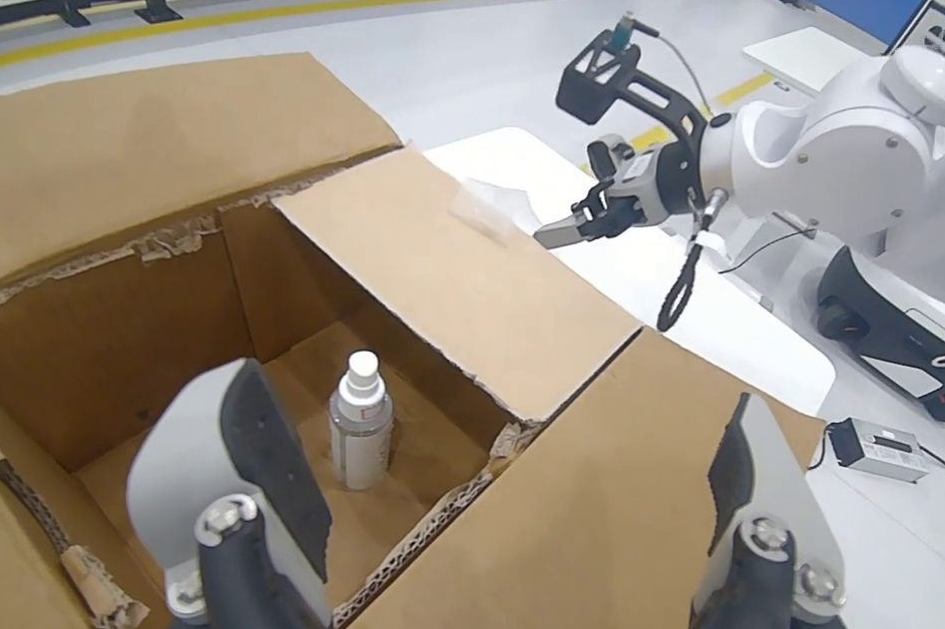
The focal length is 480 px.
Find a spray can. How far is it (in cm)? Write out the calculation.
Location: (362, 409)
Edges: (330, 420), (392, 420)
Size in the image = 392 − 330 = 62 px
True size ≈ 3.7 cm
Depth = focal length × true size / size in the image = 480 × 3.7 / 62 = 28.6 cm
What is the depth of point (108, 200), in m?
0.250
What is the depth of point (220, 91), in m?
0.315
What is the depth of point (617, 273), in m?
0.610
